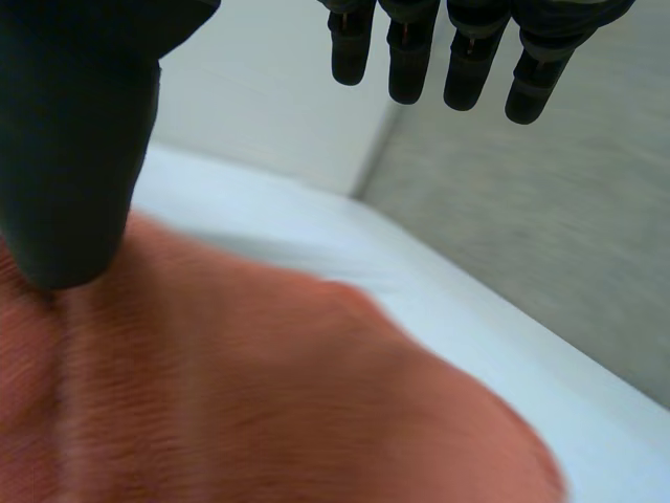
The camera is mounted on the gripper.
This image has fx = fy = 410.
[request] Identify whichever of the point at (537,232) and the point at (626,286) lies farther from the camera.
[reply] The point at (537,232) is deeper.
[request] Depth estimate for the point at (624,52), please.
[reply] Around 56.9 cm.
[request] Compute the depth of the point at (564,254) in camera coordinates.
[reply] About 59.9 cm.
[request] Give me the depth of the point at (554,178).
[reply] Estimated at 62.1 cm.
